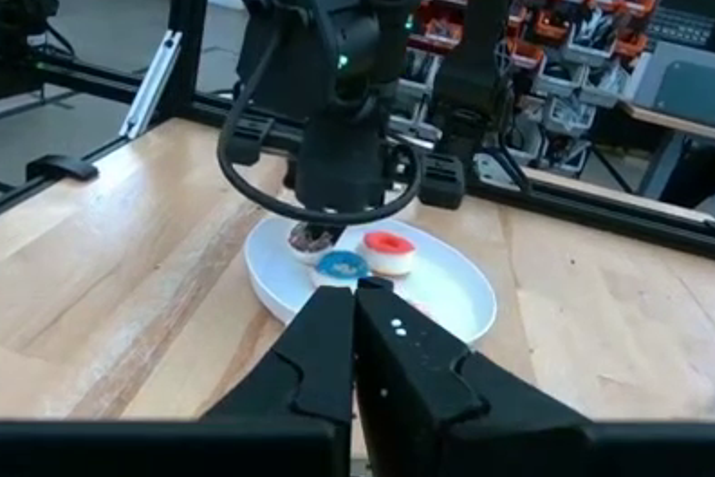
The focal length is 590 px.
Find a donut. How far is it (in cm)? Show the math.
Location: (340, 268)
Opposite edges: (315, 270), (369, 270)
Apparent span = 369 - 315 = 54 px
True span ≈ 4.0 cm
Depth = focal length · true span / apparent span = 590 · 4.0 / 54 = 43.7 cm
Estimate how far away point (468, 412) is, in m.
0.058
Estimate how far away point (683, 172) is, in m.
2.333
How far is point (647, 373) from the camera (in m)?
0.434
